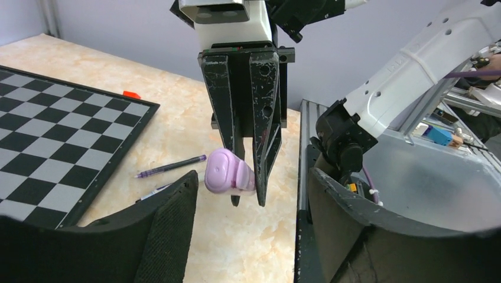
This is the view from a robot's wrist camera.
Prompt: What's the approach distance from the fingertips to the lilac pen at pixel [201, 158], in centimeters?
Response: ~17.9 cm

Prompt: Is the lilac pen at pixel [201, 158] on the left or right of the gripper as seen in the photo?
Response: Left

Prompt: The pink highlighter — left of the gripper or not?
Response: Yes

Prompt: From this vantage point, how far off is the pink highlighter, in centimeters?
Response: ~12.7 cm

